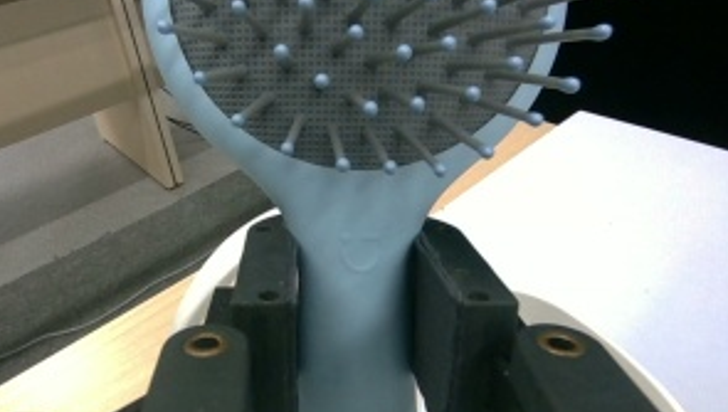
What's the distance from my viewpoint to the spot at 43,368? Reply in plain English. 31.9 cm, roughly.
closer to camera: the hairbrush @ 356,297 or the spot at 687,284? Reply in plain English. That would be the hairbrush @ 356,297.
What's the depth of the spot at 364,198 in this frame? Reply in plain English. Estimated at 9.0 cm.
Measured from the camera, is the spot at 28,208 farther than the spot at 75,376? Yes
Q: distance between the spot at 80,366 and the hairbrush @ 356,297? Reply in plain English. Approximately 30.4 cm.
Is the spot at 139,373 more distant from the camera than 20 cm? Yes
How far does the camera sit from the spot at 80,366? Reply in plain English. It's about 32.1 cm away.
